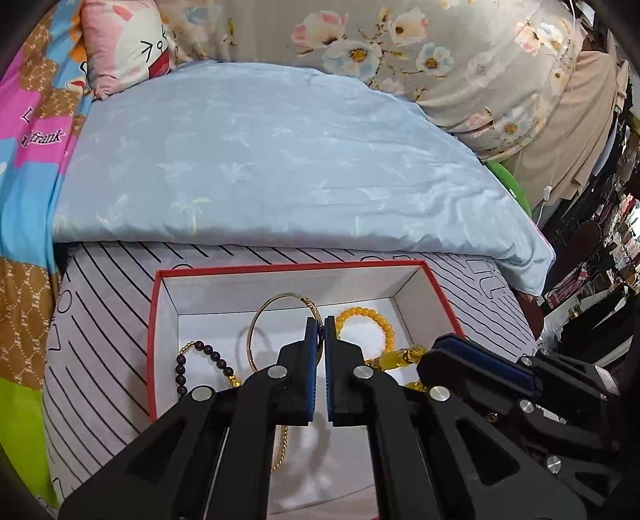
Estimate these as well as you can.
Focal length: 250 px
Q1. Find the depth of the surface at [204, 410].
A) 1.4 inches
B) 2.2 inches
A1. B

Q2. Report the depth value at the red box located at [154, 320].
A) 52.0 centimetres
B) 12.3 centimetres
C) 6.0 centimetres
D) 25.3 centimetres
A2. B

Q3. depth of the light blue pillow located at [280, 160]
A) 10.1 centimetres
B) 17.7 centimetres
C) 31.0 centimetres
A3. C

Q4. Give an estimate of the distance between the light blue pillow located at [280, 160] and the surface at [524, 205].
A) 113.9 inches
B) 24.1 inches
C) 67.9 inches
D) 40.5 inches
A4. D

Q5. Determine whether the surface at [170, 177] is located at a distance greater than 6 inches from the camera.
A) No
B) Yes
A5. B

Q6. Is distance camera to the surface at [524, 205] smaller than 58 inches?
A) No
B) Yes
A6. B

